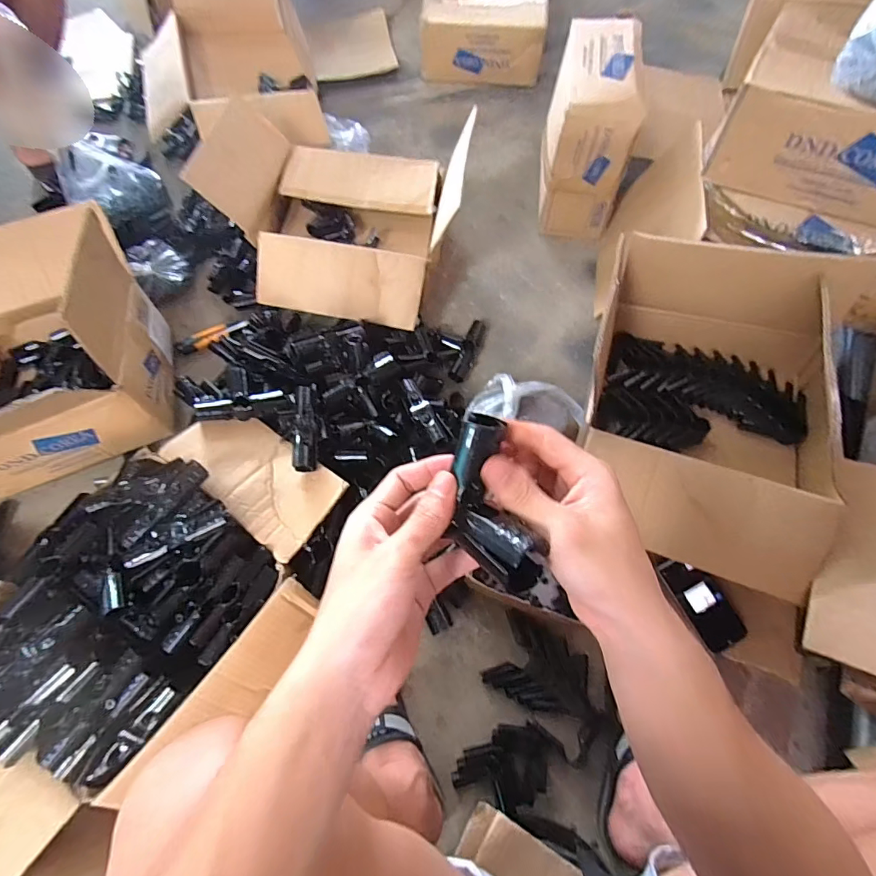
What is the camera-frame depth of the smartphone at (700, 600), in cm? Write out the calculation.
Edges: (665, 558), (728, 649)
True size parallel to the image plane: about 16.8 cm
Size in the image = sqrt((728 - 665)^2 + (649 - 558)^2) = 111 px
Focal length: about 460 px
Distance from the camera = focal length * true size / size in the image = 460 * 16.8 / 111 = 69.6 cm
